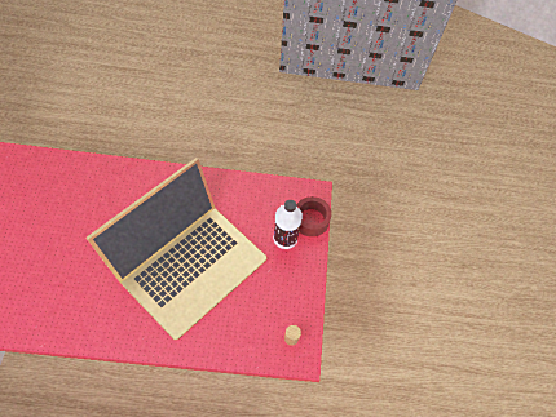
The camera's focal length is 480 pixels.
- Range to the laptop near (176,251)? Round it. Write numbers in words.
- one hundred thirty centimetres
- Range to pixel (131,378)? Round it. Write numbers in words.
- one hundred seventy-nine centimetres
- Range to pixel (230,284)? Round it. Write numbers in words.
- one hundred twenty-six centimetres
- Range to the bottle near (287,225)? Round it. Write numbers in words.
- one hundred twenty-one centimetres
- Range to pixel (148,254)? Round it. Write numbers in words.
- one hundred twenty-seven centimetres
